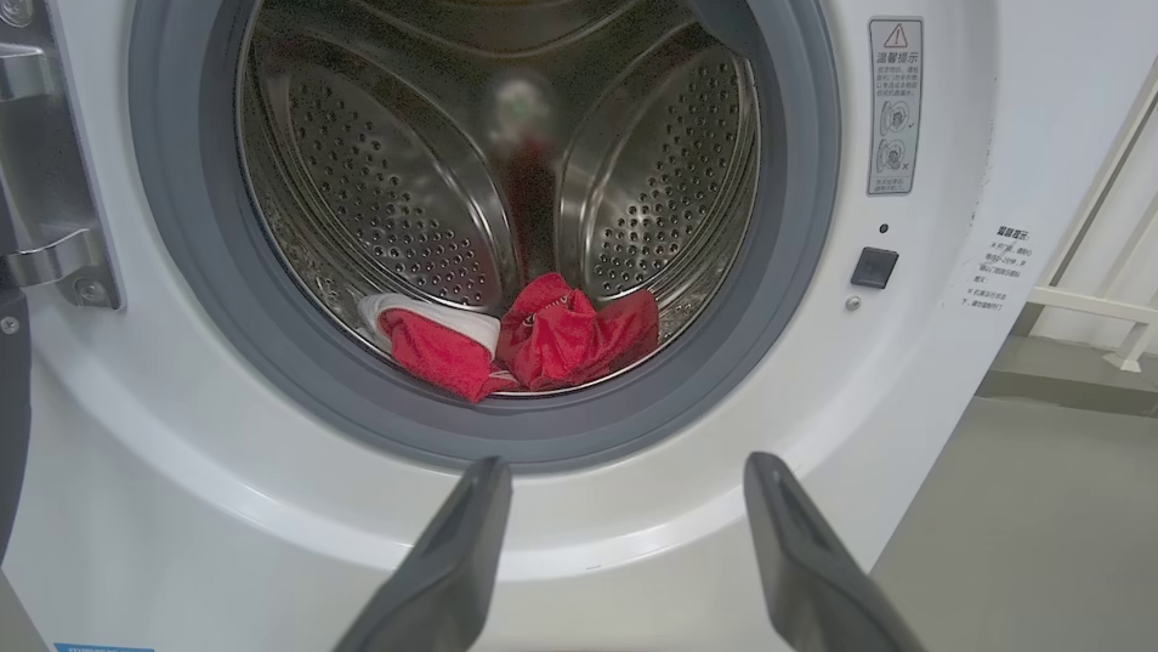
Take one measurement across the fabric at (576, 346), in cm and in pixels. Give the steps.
True size ≈ 6.6 cm
Endpoints: (576, 290), (576, 385)
Apparent size = 385 - 290 = 95 px
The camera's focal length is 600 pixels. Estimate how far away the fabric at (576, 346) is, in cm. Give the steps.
Distance = focal length × true size / apparent size = 600 × 6.6 / 95 = 41.7 cm
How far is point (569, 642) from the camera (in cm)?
45.7
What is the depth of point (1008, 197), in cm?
29.7
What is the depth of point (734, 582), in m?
0.44
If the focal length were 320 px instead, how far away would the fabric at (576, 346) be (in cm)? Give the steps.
Distance = focal length × true size / apparent size = 320 × 6.6 / 95 = 22.2 cm
